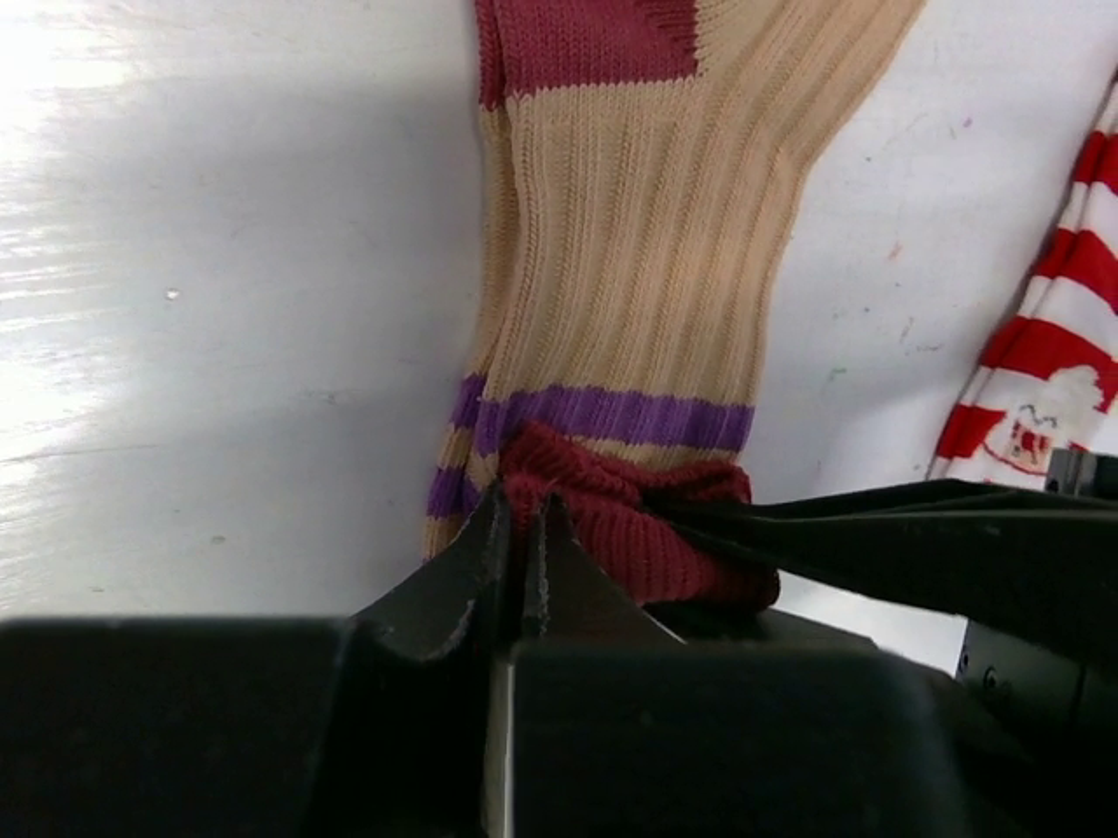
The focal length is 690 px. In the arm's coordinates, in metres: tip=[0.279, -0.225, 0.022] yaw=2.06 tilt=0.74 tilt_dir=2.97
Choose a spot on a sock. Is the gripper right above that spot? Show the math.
Sock: pixel (1038, 397)
Where the gripper would land: (500, 479)
Offset right in the picture ~ 0.203 m
Offset up in the picture ~ -0.002 m
Picture right, in the arm's axes = (cos(yaw), sin(yaw)) = (cos(2.06), sin(2.06)) = (-0.470, 0.883)
Picture up, in the arm's axes = (-sin(yaw), cos(yaw)) = (-0.883, -0.470)
Move = offset right * picture right + offset up * picture up = 0.203 * (-0.470, 0.883) + (-0.002) * (-0.883, -0.470) = (-0.094, 0.180) m
Goal = tip + move = (0.279, -0.225) + (-0.094, 0.180) = (0.185, -0.045) m
Distance to move = sqrt((-0.094)**2 + 0.180**2) = 0.203 m
Lined up (within 0.02 m)? 0.203 >= 0.02, so no
